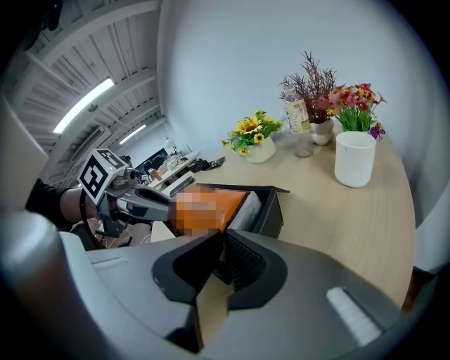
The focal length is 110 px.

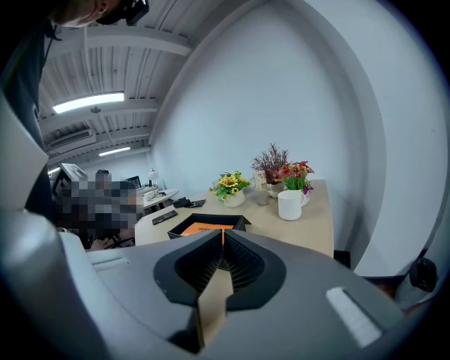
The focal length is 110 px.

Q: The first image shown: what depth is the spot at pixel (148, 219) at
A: 5.9 in
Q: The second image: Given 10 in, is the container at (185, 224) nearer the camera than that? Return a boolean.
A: false
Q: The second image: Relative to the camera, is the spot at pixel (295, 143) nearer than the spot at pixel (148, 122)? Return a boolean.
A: true
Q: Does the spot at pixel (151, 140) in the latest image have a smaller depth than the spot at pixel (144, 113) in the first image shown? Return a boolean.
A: false
